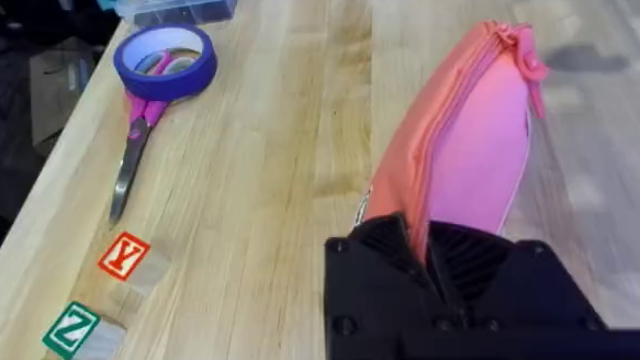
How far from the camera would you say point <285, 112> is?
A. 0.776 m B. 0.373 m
B
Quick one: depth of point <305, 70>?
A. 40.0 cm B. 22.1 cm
A
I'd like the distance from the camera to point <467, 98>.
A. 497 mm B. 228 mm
B
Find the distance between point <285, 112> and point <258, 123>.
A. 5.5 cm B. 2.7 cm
B
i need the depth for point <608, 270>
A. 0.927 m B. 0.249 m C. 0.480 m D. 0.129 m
B
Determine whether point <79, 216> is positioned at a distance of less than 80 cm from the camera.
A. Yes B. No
A
